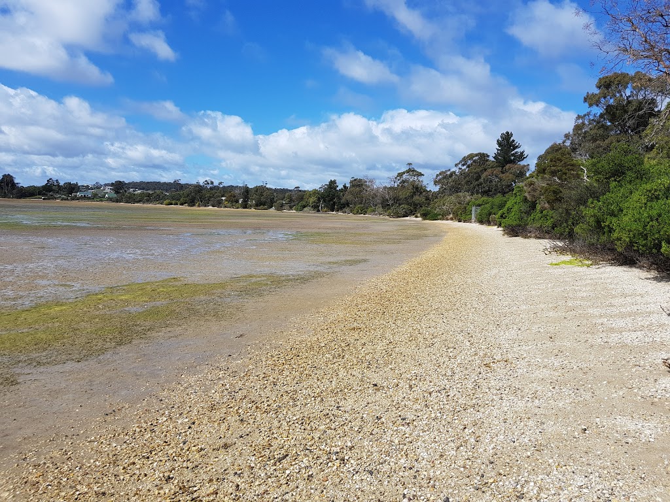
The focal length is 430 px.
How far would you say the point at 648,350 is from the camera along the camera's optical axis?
16.5 feet

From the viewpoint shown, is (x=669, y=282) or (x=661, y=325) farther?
(x=669, y=282)

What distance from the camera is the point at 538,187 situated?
23234 millimetres

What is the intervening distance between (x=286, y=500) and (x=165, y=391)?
2455mm

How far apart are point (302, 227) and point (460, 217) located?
26.2 m

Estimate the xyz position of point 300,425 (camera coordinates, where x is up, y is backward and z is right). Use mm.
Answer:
(-1564, -3871, -307)

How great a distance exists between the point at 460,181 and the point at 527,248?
6001 cm

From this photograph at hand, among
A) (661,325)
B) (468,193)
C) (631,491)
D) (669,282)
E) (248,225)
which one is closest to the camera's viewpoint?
(631,491)

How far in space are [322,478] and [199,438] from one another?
1.25m

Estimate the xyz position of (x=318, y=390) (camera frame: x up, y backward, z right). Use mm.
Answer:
(-1493, -4629, -178)

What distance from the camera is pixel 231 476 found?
3193 mm

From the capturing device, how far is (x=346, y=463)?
3.30 metres

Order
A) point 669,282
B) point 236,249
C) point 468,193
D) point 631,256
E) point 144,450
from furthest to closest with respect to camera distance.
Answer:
1. point 468,193
2. point 236,249
3. point 631,256
4. point 669,282
5. point 144,450

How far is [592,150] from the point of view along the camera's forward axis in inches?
1561

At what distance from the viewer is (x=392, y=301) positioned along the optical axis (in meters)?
9.02

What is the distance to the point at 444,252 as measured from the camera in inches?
747

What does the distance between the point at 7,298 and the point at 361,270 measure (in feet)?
29.9

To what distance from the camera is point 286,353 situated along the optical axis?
5.88m

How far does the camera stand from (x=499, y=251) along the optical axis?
1764 cm

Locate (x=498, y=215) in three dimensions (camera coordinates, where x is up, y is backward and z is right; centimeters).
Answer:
(268, -3256, 1232)

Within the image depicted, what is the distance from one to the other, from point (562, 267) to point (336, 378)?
8.63 m

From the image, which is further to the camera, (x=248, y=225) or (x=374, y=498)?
(x=248, y=225)

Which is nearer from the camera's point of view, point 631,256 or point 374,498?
point 374,498
